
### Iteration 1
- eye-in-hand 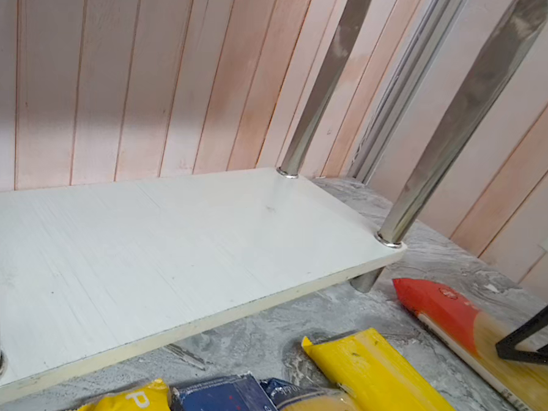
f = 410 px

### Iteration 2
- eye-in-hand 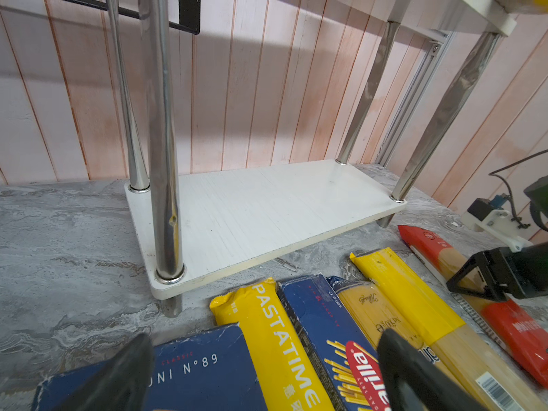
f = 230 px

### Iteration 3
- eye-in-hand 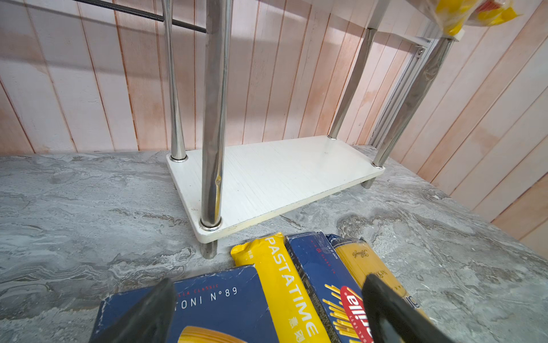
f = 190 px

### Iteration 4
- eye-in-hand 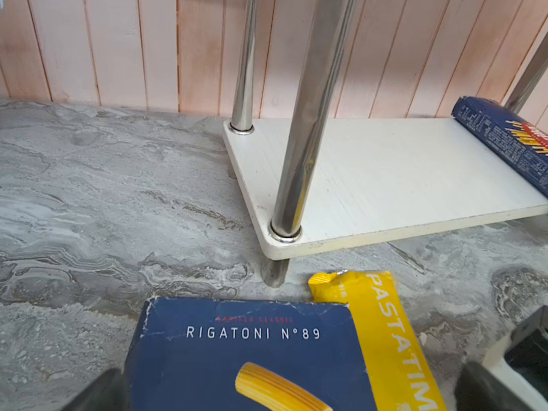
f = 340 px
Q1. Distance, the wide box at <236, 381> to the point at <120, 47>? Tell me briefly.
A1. ~47.9 cm

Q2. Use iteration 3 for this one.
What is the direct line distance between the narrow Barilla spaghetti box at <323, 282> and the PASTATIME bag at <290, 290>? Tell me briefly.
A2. About 4.8 cm.

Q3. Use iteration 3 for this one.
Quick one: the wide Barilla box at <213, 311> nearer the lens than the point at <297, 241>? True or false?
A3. true

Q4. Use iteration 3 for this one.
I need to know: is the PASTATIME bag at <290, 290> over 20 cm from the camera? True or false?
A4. true

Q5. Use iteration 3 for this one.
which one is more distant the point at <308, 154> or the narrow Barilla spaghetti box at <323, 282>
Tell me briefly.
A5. The point at <308, 154> lies farther out.

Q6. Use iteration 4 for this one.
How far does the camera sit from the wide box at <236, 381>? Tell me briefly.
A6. 20.0 cm.

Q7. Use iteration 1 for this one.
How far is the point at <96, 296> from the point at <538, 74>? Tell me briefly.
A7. Straight line: 77.8 cm.

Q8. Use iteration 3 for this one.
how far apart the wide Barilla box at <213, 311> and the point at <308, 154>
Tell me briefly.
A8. Around 37.5 cm.

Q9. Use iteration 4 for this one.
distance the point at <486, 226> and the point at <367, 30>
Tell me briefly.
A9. 33.8 cm or so.

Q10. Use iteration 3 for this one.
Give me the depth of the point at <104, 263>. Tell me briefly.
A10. About 25.3 cm.

